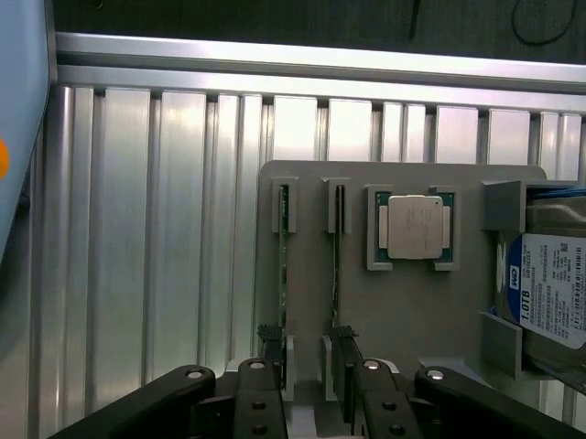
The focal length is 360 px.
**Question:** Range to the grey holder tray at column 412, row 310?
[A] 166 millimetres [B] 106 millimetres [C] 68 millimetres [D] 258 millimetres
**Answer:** [D] 258 millimetres

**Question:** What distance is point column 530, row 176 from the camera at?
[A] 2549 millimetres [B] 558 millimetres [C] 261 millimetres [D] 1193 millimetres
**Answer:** [C] 261 millimetres

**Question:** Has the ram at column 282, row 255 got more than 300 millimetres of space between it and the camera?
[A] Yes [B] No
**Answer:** [B] No

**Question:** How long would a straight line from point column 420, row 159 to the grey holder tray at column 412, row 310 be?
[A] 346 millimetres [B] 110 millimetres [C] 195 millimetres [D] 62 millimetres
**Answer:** [B] 110 millimetres

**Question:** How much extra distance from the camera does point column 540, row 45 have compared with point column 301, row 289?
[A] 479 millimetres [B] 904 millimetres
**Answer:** [B] 904 millimetres

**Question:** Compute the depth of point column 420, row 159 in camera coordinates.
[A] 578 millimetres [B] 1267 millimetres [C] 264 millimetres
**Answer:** [C] 264 millimetres

